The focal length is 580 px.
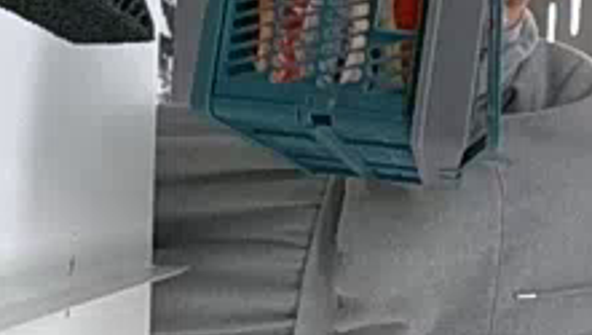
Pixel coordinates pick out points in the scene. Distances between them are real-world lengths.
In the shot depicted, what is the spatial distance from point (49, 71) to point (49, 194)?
10.4cm

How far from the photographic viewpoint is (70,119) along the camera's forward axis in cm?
54.7

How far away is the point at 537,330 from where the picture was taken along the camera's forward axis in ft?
2.043

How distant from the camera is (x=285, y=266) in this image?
69.9cm

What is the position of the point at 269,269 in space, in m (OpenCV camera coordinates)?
(-0.030, 0.123, 0.702)

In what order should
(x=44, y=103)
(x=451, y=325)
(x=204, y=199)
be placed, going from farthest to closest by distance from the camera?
(x=204, y=199) > (x=451, y=325) > (x=44, y=103)

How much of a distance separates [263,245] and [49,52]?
31.6 centimetres

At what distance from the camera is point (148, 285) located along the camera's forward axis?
0.663 metres

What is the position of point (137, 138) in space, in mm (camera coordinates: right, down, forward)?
(-163, -30, 642)

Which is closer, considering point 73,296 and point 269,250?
point 73,296

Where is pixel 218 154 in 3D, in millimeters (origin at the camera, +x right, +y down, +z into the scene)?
(-94, -16, 752)

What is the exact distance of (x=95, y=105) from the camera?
577 mm

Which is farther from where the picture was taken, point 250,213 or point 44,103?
point 250,213

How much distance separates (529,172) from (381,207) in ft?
0.577

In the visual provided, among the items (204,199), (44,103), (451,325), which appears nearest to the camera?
(44,103)

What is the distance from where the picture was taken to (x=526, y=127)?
0.671m

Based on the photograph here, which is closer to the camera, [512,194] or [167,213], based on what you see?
[512,194]

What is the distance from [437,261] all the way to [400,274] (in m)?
0.045

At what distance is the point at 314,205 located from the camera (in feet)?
2.323

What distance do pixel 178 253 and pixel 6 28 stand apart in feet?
1.099

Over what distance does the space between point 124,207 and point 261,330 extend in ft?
0.724

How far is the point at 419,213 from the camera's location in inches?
25.76

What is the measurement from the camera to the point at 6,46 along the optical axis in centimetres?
48.0
